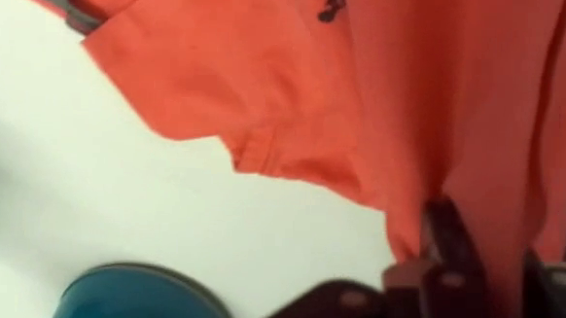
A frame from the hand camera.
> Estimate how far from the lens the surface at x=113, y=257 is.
approximately 18.4 in
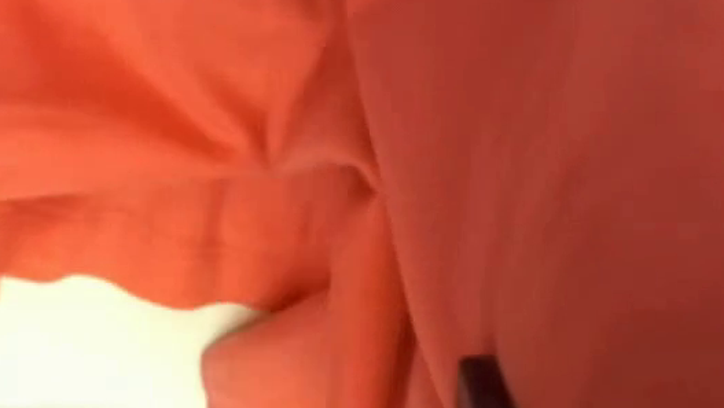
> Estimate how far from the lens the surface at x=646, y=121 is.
approximately 5.4 in
